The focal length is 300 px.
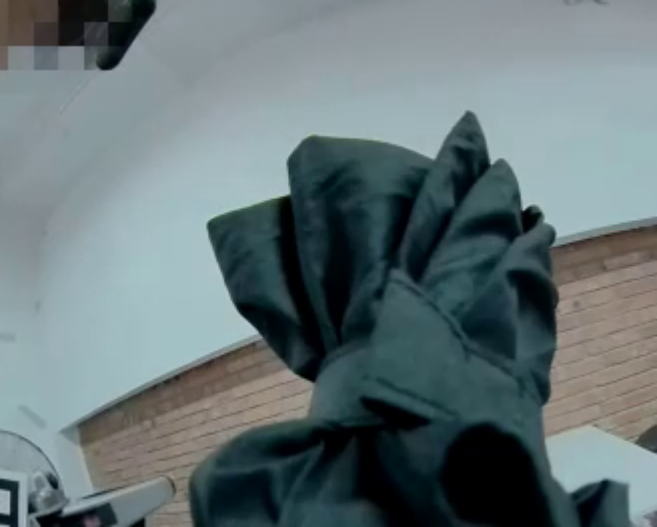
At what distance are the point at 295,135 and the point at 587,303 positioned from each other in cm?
135.3

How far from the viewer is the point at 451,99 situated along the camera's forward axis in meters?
1.17

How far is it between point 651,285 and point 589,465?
2.630ft

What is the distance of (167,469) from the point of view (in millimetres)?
1309

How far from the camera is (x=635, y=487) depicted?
0.28 m

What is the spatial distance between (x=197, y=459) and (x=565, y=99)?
7.412 feet

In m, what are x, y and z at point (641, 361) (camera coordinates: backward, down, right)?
(-0.683, 0.272, 1.116)

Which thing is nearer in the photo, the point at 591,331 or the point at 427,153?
the point at 591,331

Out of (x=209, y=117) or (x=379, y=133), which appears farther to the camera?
(x=209, y=117)

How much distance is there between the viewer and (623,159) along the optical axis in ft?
2.75

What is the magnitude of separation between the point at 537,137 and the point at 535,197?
0.887 feet

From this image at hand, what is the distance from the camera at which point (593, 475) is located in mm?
395

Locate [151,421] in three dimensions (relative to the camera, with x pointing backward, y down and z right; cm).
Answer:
(-141.5, 73.6, -97.4)

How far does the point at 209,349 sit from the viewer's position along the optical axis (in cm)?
121.6

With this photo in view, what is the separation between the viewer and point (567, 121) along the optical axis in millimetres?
968

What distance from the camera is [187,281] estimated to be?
1.36 metres

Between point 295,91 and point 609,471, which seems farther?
point 295,91
